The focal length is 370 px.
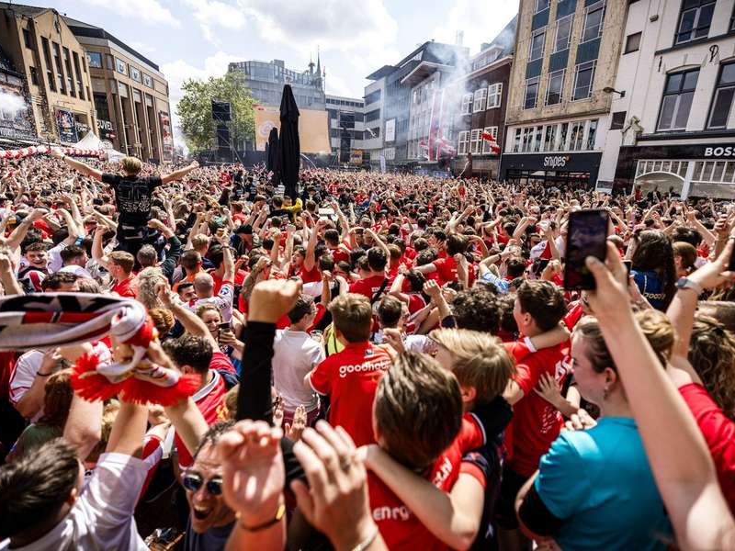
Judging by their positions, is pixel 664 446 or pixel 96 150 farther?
pixel 96 150

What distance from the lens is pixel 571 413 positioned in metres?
2.08

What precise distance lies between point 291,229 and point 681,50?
22269mm

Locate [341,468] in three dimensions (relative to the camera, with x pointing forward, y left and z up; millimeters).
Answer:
(954, 66, -502)

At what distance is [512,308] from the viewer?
3.19m

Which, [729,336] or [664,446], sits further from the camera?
[729,336]

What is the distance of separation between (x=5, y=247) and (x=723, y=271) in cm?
541

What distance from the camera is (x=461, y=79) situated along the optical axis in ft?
119

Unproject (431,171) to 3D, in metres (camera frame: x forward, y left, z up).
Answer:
(42.31, -7.54, 12.21)

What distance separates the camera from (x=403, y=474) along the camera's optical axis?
121cm

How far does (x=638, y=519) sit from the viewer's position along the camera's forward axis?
3.95ft

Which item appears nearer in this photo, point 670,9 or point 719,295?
point 719,295

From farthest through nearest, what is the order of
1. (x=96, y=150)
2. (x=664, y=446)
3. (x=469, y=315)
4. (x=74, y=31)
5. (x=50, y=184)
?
(x=74, y=31)
(x=96, y=150)
(x=50, y=184)
(x=469, y=315)
(x=664, y=446)

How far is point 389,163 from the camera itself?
59.2 metres

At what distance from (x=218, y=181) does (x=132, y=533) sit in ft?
72.8

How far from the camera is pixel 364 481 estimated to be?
94 cm

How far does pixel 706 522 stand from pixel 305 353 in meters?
2.60

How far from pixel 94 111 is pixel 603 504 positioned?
5942cm

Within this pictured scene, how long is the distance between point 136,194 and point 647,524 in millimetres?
6876

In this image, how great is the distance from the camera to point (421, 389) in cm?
124

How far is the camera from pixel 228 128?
161ft

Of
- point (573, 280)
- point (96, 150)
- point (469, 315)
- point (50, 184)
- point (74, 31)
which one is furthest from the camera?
point (74, 31)

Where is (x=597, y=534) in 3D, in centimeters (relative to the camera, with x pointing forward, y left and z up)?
(128, -83, -93)
